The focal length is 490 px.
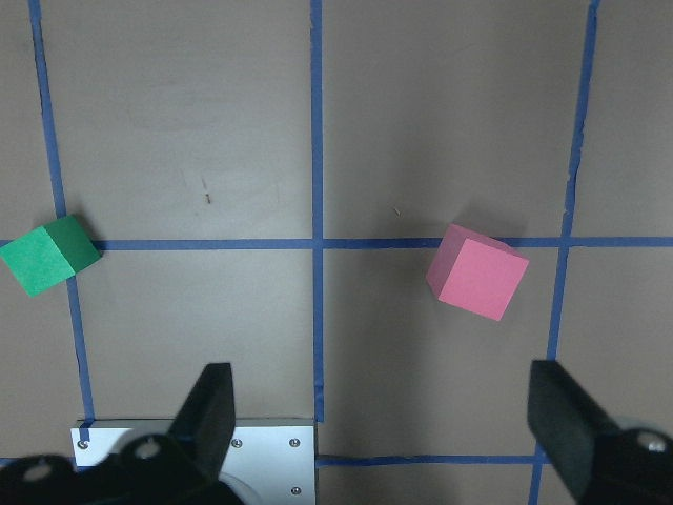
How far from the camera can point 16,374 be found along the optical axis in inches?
19.47

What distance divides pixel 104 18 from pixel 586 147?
437 millimetres

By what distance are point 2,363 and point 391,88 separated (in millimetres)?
466

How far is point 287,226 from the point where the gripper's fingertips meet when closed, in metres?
0.316

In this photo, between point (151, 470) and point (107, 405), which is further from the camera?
point (107, 405)

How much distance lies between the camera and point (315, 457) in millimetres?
526

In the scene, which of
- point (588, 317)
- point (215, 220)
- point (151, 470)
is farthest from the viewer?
point (588, 317)

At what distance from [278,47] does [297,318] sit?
0.249m

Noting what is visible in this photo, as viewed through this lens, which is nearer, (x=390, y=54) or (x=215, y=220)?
(x=390, y=54)

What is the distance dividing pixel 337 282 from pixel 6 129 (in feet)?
1.070

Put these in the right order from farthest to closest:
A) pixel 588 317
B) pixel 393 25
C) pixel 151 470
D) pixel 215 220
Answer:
pixel 588 317 → pixel 215 220 → pixel 393 25 → pixel 151 470

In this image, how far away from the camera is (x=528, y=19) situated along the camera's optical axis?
420 mm

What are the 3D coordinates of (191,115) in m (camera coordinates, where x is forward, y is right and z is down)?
(0.435, -0.135, -0.120)

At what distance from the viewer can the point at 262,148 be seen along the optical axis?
44.3 cm

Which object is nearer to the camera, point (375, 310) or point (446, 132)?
point (446, 132)

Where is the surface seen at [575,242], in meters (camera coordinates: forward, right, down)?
(0.472, 0.222, -0.008)

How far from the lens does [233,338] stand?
489mm

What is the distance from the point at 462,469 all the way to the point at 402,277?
0.760 ft

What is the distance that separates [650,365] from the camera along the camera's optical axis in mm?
508

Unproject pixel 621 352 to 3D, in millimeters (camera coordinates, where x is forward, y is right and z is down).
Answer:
(503, 284, 105)

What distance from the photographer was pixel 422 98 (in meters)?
0.435

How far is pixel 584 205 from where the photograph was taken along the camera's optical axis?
46.3cm

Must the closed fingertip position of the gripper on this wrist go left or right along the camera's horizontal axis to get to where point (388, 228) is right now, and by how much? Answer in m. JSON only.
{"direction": "right", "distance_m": 0.030}

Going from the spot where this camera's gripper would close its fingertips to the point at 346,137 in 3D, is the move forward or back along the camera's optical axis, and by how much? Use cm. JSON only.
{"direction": "forward", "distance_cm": 28.3}

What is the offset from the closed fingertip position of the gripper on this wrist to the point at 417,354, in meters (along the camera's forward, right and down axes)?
(0.339, 0.062, 0.066)

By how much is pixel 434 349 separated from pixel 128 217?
12.69 inches

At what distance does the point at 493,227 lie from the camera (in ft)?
1.530
